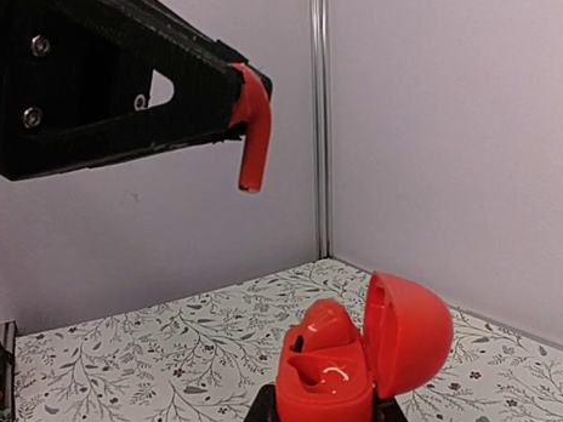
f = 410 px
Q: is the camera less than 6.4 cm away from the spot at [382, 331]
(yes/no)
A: No.
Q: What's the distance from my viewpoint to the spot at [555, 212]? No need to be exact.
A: Around 52 cm.
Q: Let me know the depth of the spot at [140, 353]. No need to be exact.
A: 60 cm from the camera.
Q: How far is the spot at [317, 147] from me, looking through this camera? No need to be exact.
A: That's 97 cm.
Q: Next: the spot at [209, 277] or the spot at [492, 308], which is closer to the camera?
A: The spot at [492, 308], I think.
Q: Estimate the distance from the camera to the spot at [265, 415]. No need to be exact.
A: About 8 cm from the camera.
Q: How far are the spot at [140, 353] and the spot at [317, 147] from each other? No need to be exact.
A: About 61 cm, straight-line.
